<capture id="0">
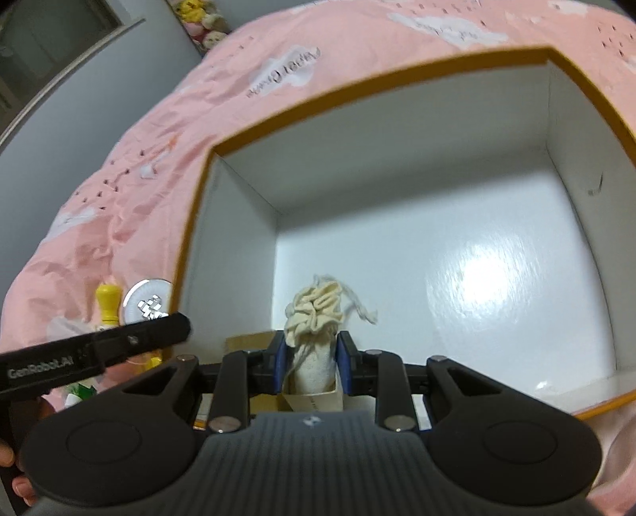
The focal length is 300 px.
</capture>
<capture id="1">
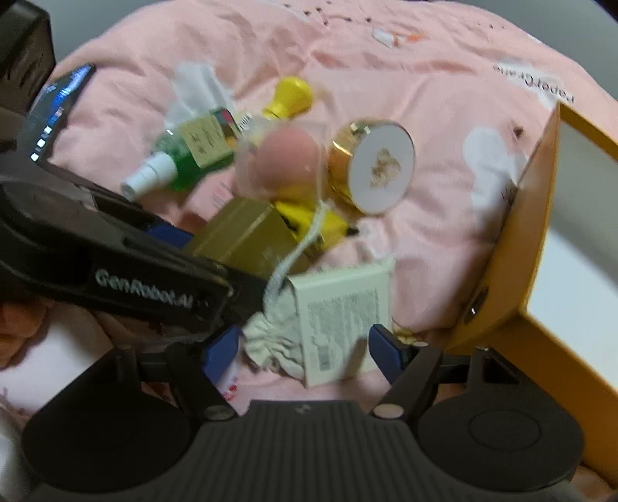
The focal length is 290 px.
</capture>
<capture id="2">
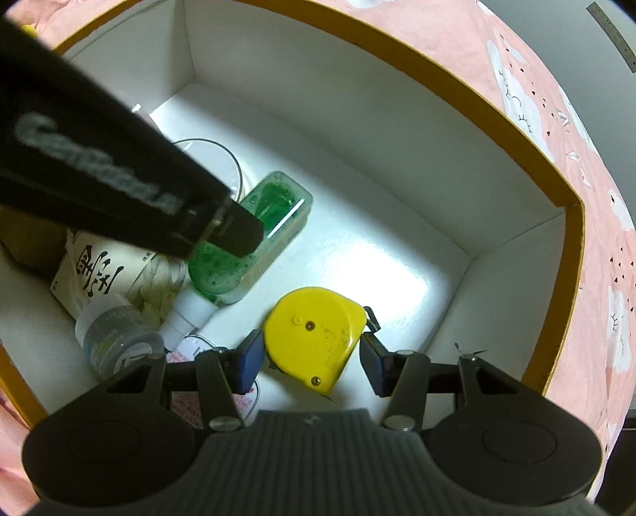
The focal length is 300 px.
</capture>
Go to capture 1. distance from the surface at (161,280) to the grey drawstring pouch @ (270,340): 9.7 centimeters
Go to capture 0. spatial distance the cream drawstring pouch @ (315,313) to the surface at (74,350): 11.3 centimeters
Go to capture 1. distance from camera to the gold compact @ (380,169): 19.9 centimeters
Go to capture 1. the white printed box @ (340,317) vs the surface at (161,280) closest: the surface at (161,280)
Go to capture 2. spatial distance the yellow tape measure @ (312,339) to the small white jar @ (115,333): 9.4 centimeters
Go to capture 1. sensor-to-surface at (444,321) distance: 18.4 centimeters
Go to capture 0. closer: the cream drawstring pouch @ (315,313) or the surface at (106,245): the cream drawstring pouch @ (315,313)
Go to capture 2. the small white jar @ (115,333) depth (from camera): 11.2 centimeters
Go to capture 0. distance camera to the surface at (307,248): 28.6 centimeters
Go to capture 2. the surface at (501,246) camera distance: 17.8 centimeters
